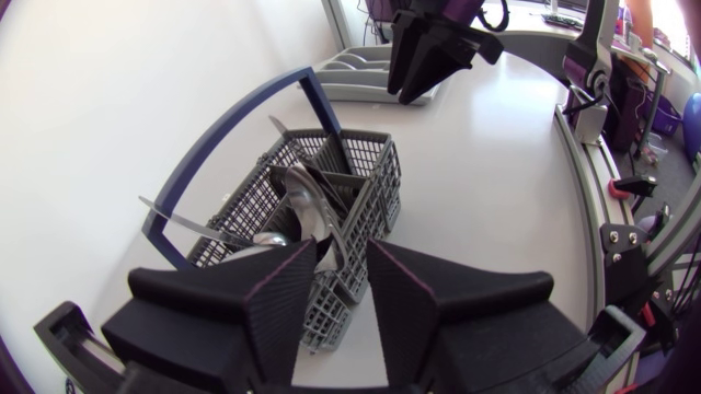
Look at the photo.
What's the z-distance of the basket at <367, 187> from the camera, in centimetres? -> Roughly 21.6 centimetres.
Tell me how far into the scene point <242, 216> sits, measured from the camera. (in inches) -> About 10.8 inches.
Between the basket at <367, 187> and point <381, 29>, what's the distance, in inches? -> Close to 53.9 inches.
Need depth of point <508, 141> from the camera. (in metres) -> 0.351 metres, roughly.
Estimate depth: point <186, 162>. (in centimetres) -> Maybe 14.2 centimetres.
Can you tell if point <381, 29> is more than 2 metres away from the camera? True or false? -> False
